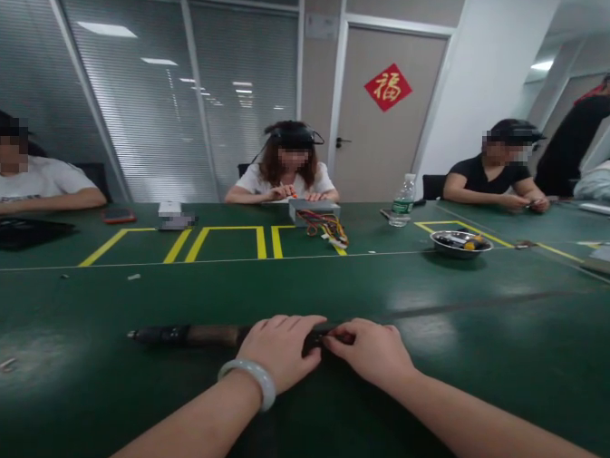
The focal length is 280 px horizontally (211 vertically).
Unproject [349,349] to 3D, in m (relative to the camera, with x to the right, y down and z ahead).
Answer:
(0.059, 0.211, 0.346)

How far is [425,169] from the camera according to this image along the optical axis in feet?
9.79

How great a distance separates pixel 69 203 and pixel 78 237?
281 millimetres

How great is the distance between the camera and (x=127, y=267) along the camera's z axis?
2.156 ft

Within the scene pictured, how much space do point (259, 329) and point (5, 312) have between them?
1.504ft

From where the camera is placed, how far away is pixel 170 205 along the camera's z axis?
107.1 centimetres

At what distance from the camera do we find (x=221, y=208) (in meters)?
1.13

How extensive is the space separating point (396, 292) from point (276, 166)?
2.916 ft

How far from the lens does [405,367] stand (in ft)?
1.01

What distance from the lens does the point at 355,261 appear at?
70.8cm

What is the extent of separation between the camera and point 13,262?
25.90 inches

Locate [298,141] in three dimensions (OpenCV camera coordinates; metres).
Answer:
(-0.023, -0.454, 1.165)

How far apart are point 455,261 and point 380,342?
1.601ft

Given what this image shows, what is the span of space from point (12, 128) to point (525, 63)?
12.062 ft

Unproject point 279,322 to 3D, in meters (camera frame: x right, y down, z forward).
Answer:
(-0.034, 0.169, 0.365)

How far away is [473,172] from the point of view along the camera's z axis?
4.815 ft

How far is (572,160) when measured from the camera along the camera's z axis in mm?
2250
